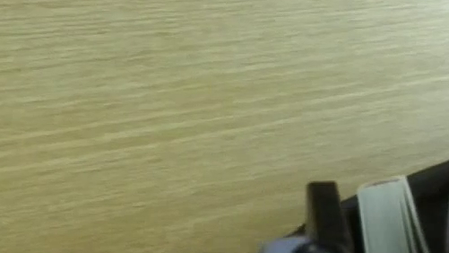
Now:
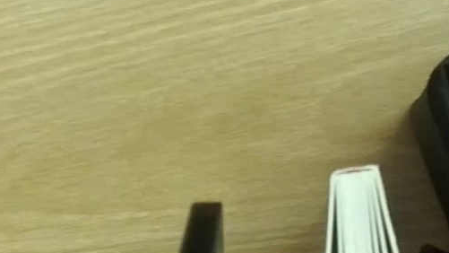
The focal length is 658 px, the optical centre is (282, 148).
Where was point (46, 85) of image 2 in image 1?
out of view
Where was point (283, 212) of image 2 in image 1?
out of view
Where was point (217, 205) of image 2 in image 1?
on the gripper
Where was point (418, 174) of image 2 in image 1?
out of view
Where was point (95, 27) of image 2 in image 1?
out of view
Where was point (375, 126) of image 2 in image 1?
out of view
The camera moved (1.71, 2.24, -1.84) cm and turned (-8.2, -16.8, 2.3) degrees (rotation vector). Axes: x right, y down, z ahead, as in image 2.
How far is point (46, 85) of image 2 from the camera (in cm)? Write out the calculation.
Same point in image 1: out of view, so can't triangulate
Estimated depth: about 29.7 cm
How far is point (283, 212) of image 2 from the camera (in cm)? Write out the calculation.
Same point in image 1: out of view, so can't triangulate
Estimated depth: about 27.9 cm
